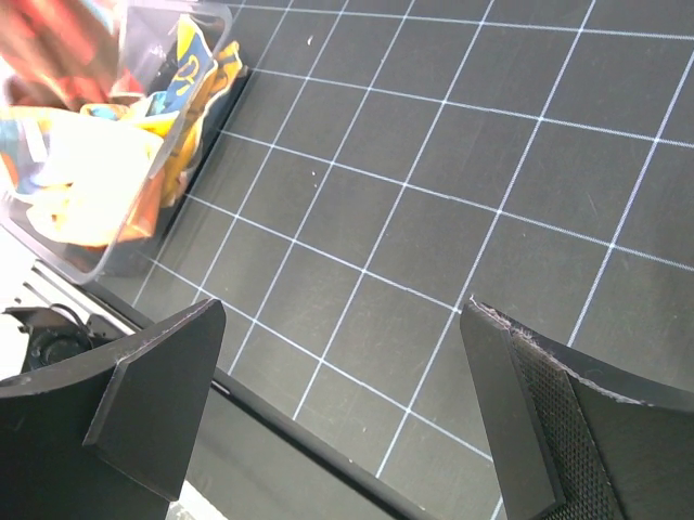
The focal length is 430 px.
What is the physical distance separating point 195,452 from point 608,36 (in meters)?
0.641

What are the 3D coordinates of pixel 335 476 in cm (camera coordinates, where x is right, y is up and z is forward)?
(-1.3, -21.9, 42.7)

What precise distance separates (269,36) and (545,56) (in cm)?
40.7

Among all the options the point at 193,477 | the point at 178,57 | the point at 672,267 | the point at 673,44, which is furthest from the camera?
the point at 178,57

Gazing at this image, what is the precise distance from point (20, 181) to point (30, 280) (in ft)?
0.740

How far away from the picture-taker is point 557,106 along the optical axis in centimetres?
43.1

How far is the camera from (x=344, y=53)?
0.573 m

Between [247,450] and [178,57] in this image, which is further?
[178,57]

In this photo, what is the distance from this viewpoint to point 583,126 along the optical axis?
415mm

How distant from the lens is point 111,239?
0.576 meters

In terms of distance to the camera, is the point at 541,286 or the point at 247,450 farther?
the point at 247,450

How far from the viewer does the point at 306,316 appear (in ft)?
1.597

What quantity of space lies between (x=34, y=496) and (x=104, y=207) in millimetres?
586

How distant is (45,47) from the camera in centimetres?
62.5

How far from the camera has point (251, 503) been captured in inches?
17.78

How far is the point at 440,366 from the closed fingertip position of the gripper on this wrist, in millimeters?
289

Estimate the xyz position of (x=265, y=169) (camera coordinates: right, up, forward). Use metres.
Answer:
(-0.113, 0.122, 0.575)

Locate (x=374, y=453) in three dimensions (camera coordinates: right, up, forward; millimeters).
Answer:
(25, -190, 414)

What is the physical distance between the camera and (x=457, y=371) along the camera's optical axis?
0.403 m

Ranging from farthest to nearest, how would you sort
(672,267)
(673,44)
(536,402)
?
(673,44)
(672,267)
(536,402)

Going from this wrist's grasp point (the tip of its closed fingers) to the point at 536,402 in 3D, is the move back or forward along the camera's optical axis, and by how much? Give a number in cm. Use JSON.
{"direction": "back", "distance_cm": 5.5}

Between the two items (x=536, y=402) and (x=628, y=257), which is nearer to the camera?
(x=536, y=402)

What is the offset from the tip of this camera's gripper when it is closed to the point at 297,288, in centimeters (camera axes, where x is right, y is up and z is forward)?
(-5.7, -1.6, 35.2)

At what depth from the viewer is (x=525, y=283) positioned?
39.8cm

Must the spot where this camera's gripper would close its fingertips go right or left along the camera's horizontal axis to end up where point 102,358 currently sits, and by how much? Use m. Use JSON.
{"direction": "left", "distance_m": 0.049}

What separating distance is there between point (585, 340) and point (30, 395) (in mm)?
397

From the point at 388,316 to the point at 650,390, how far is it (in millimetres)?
369
